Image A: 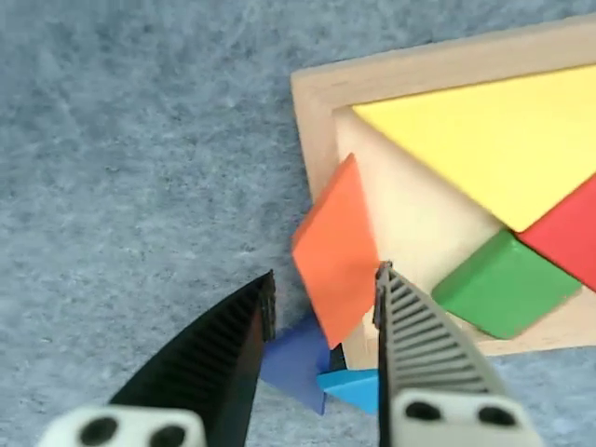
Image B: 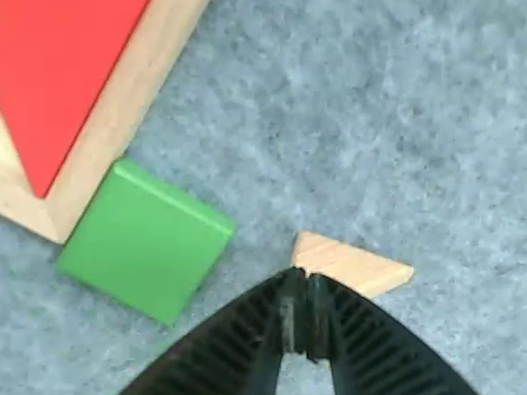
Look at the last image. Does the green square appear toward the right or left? left
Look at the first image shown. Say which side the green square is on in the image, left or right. right
